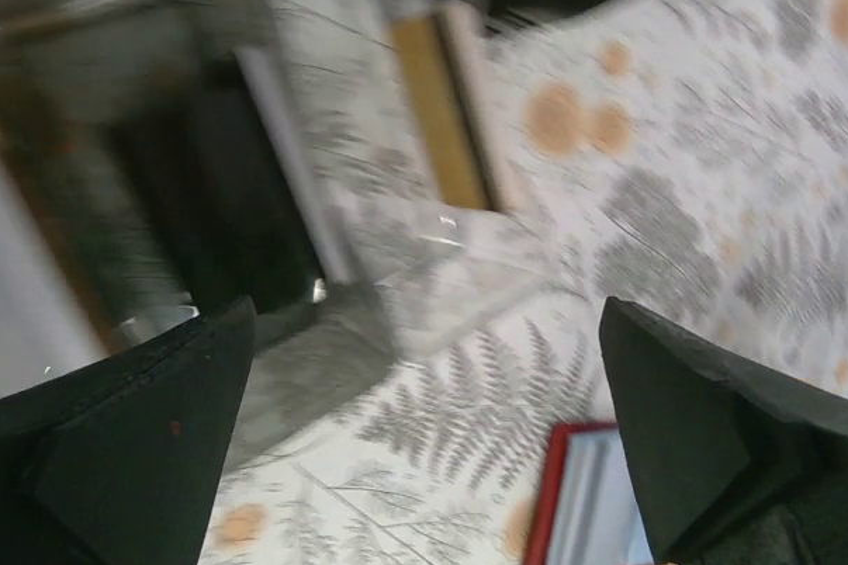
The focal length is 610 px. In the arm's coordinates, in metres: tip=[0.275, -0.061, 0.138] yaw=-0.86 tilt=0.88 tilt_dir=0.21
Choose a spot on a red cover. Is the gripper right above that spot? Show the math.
Red cover: at (563, 429)
Going straight down, the gripper lands at: (328, 266)
Error right in the picture ~ 0.161 m
Error up in the picture ~ -0.121 m
Picture right, in the arm's axes = (cos(yaw), sin(yaw)) = (cos(-0.86), sin(-0.86)) = (0.652, -0.758)
Picture up, in the arm's axes = (-sin(yaw), cos(yaw)) = (0.758, 0.652)
Move = error right * picture right + error up * picture up = 0.161 * (0.652, -0.758) + (-0.121) * (0.758, 0.652) = (0.013, -0.201) m
Target = tip + move = (0.275, -0.061) + (0.013, -0.201) = (0.288, -0.262) m
Length of the move = sqrt(0.013**2 + (-0.201)**2) = 0.201 m
Lined up (within 0.02 m)? 0.201 >= 0.02, so no
